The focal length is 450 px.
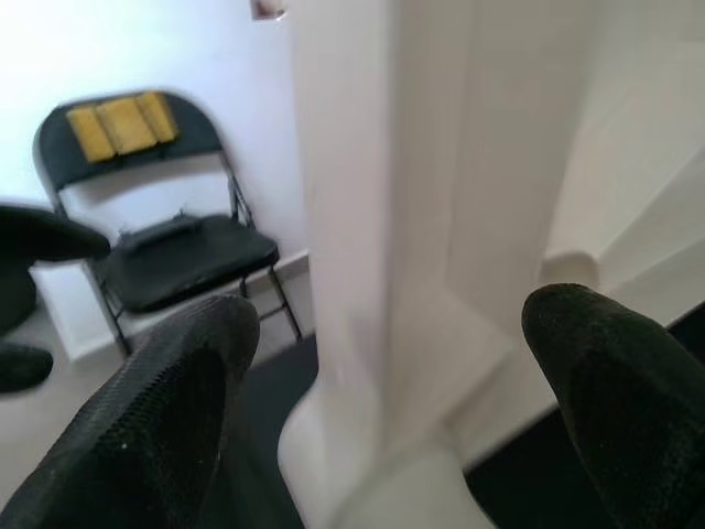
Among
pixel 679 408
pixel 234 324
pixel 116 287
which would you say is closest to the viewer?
pixel 679 408

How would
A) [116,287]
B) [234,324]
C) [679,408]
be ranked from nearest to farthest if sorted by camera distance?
[679,408] → [234,324] → [116,287]

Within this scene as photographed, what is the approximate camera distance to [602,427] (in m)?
0.073

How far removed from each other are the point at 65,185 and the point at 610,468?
1.147m

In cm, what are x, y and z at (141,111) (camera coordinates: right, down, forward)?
(-47.8, -33.4, 100.5)

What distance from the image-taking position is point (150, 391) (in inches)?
2.52

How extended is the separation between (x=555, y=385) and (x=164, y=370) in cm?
7.2

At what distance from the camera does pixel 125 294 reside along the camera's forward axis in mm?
858

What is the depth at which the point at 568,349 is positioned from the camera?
0.271 feet

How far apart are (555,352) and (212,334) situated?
6.5cm

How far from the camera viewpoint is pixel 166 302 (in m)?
0.847

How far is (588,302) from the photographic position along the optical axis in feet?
0.301

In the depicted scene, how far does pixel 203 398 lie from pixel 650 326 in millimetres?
82

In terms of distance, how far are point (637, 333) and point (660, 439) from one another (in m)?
0.020

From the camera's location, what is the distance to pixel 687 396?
63mm

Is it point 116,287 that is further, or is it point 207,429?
point 116,287

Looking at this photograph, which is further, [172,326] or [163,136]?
[163,136]

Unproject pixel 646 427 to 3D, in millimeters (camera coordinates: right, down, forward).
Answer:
(43, 24, 65)

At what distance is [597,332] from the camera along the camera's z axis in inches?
3.08

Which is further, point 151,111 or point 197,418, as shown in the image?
point 151,111

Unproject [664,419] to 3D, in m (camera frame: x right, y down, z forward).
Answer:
(0.044, 0.022, 0.062)

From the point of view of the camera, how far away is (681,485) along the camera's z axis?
63 mm

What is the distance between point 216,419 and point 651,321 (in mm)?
86
